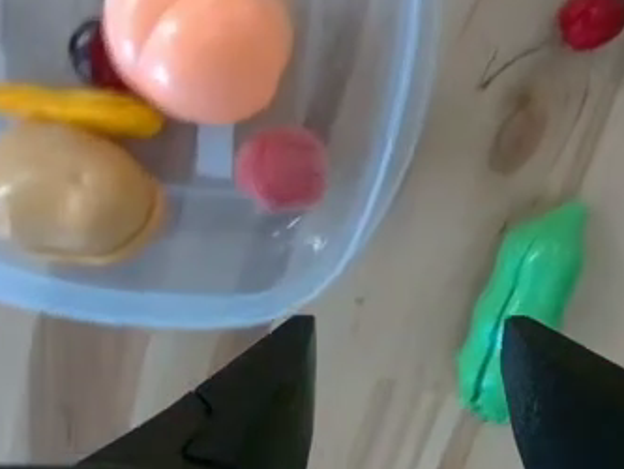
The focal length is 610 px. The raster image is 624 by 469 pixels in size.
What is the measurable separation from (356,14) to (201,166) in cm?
7.4

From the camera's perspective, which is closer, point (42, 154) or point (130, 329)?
point (42, 154)

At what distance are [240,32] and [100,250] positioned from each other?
0.079 m

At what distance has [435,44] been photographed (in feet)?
0.669

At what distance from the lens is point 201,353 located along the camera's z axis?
0.243 m

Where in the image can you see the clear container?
(381, 122)

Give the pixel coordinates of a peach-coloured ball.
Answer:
(199,23)

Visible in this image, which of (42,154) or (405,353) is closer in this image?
(42,154)

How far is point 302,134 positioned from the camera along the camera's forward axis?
19.8 centimetres

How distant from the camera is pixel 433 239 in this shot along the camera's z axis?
226mm

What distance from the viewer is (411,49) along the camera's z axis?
203mm

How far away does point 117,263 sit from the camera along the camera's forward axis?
19.6cm

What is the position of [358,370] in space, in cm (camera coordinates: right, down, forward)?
(1.9, 5.5, 24.3)

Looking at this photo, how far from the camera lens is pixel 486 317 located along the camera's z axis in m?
0.220

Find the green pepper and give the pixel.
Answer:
(523, 306)

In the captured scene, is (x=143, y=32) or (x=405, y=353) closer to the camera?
(x=143, y=32)

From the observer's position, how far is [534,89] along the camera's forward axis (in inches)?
8.19

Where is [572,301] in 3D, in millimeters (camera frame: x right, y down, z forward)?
(103, 26, 230)

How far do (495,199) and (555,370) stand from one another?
14.6cm

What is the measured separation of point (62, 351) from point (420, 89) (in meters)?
0.170
